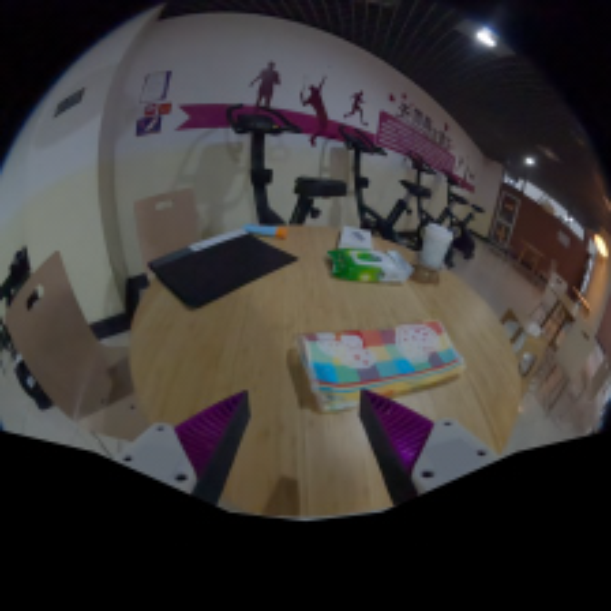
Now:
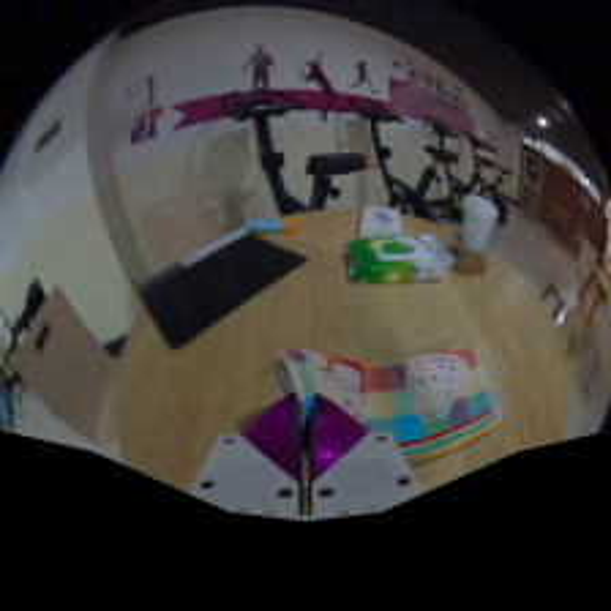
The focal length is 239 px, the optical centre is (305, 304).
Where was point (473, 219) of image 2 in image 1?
[431, 241]
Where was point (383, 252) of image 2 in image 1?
[358, 259]
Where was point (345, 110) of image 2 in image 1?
[333, 137]
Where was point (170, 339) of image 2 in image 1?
[187, 302]
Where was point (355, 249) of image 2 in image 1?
[336, 255]
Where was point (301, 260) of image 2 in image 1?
[293, 258]
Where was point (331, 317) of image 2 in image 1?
[319, 298]
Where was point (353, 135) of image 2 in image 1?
[336, 162]
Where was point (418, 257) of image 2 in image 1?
[385, 265]
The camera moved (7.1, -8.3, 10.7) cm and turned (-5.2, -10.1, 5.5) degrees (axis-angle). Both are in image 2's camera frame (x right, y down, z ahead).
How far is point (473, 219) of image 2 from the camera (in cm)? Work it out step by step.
In image 1: (431, 241)
Lens distortion: too large to triangulate
Depth by eye ≈ 39.9 cm
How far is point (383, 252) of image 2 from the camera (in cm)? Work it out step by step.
In image 1: (358, 259)
Lens distortion: small
Corrected for the turn = (358, 259) rotated by (5.2, 10.1, -5.5) degrees = (400, 225)
Parallax in y = 225 − 252 = -27 px
Pixels from centre = 225 − 304 = -79 px
Depth = (focal length × move down − pixels from centre × move ahead) ÷ parallax = (239 × (-8.3) − (-79) × 10.7) ÷ (-27) = (-1983.7 − (-845.3)) ÷ (-27) = -1138.4 ÷ (-27) = 42.2 cm
